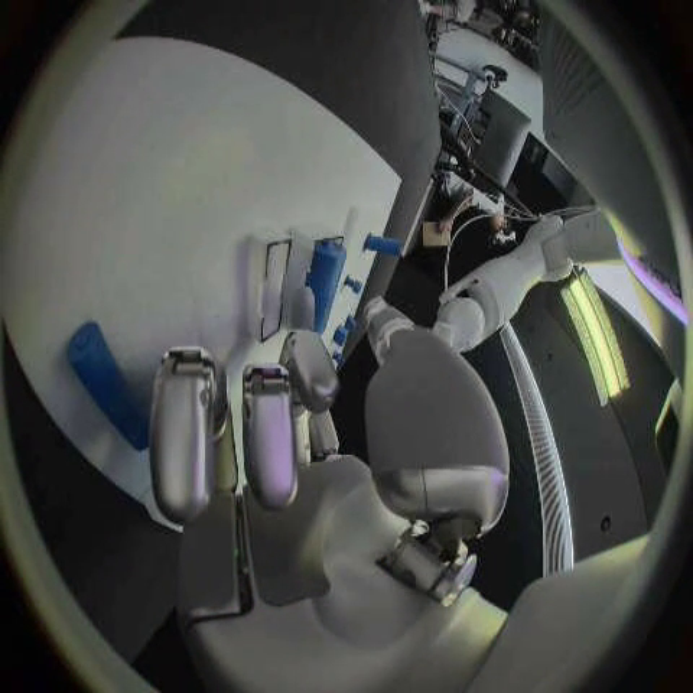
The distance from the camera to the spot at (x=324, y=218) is 0.142 metres.
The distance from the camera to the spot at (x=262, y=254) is 0.094 metres.
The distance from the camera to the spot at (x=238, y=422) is 0.155 metres.
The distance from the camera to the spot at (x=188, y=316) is 0.076 metres.
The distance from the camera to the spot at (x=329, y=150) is 0.109 metres.
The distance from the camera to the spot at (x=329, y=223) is 0.153 metres.
